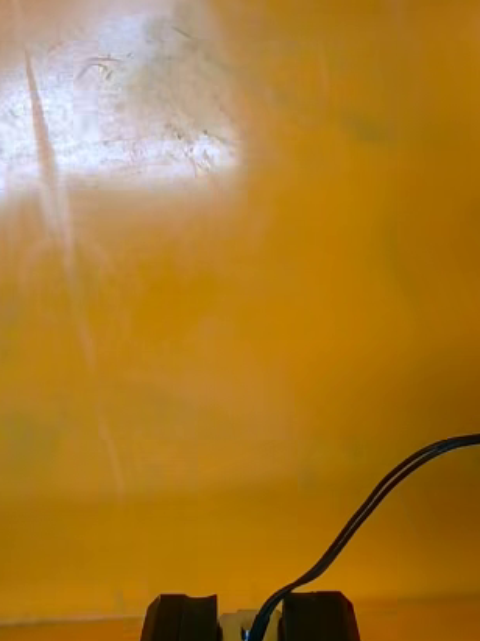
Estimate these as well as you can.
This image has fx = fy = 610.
From where the picture was taken, the point at column 298, row 482 is about 21.3 cm away.
The distance between the camera and the point at column 183, row 173 comes out to 18.7 cm.
The point at column 13, row 64 has a depth from the camera of 18.3 cm.
For the point at column 268, row 457 versus the point at column 97, row 44, the deeper object is the point at column 268, row 457.
From the viewpoint of this photo, the point at column 16, row 325 is 20.6 cm away.
The distance between the lens and the point at column 232, row 467 is 21.4 cm.
As the crow flies, the point at column 13, row 64 to the point at column 183, row 173 is 5.9 cm.
